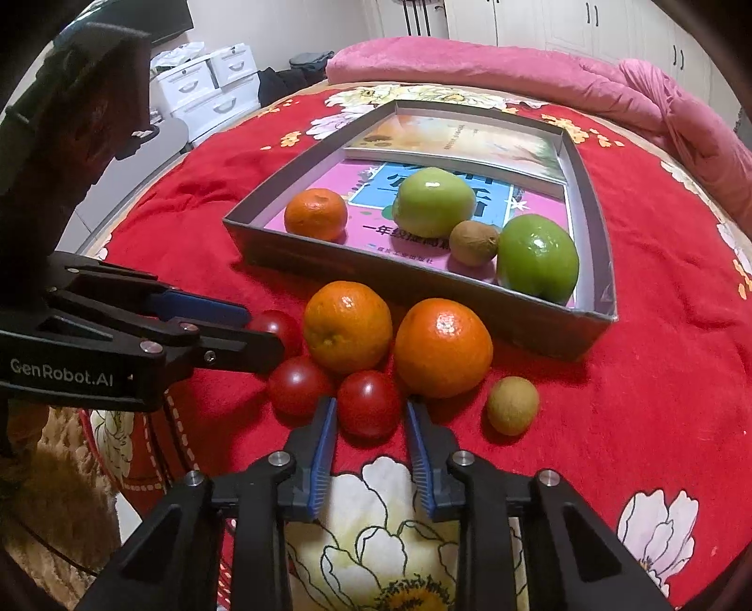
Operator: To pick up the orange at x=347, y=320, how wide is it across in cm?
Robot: approx. 3.9 cm
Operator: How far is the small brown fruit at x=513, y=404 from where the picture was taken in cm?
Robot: approx. 9.9 cm
